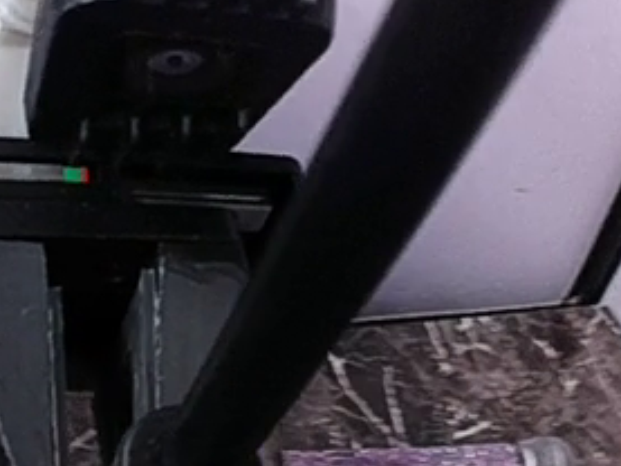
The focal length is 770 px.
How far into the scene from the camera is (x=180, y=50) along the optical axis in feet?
0.30

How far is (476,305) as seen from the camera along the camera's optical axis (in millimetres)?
821

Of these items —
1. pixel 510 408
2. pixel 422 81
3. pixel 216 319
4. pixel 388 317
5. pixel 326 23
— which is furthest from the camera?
pixel 388 317

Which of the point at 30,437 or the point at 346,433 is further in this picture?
the point at 346,433

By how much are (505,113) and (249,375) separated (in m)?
0.64

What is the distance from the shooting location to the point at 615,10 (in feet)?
2.13

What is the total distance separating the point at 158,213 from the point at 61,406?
4.3 cm

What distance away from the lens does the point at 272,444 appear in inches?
22.20

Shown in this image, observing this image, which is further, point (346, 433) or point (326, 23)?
point (346, 433)

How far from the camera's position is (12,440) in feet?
0.39

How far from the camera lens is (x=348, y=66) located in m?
0.59

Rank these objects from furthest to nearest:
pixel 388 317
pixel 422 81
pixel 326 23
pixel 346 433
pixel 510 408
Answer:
pixel 388 317
pixel 510 408
pixel 346 433
pixel 326 23
pixel 422 81

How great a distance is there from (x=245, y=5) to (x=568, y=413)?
658 millimetres

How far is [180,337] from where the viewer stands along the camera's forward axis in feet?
0.46

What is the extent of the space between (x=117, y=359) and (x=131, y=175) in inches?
1.49

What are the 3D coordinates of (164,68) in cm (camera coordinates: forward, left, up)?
(9.6, 1.8, 2.1)

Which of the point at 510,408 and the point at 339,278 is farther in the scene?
the point at 510,408

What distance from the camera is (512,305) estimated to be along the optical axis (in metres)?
0.84

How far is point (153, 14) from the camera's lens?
0.272 feet

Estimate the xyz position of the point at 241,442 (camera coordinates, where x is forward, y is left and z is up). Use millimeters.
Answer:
(79, 7, -22)

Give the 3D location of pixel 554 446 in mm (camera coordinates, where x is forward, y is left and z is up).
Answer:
(560, -193, -160)

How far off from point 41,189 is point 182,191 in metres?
0.03

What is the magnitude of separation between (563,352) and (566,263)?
13.4cm
